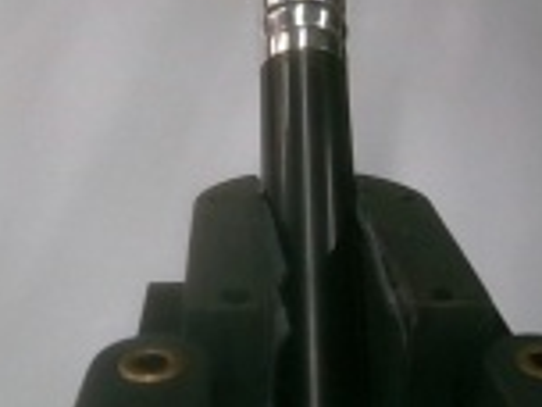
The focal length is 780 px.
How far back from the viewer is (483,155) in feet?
0.918

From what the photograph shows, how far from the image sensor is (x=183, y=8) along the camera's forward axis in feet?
1.013

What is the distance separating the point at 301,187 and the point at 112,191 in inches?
6.51

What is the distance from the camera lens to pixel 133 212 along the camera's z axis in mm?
238

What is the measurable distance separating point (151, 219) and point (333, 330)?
0.164 m

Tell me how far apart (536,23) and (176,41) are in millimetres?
159

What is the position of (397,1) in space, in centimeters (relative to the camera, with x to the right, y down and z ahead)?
(5.4, -8.7, 33.5)

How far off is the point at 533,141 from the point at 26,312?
190 millimetres

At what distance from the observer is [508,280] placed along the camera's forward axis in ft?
0.802

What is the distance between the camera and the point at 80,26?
0.957 feet

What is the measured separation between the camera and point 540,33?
33.5 centimetres

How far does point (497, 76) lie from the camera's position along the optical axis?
1.021ft

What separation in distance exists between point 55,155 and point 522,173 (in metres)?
0.161

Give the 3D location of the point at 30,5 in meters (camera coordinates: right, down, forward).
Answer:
(-0.094, -0.077, 0.295)

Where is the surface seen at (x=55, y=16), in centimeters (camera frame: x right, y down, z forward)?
(-8.3, -7.2, 29.4)

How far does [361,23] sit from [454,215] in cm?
10.3

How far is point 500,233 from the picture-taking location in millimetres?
257

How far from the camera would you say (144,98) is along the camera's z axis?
0.892ft
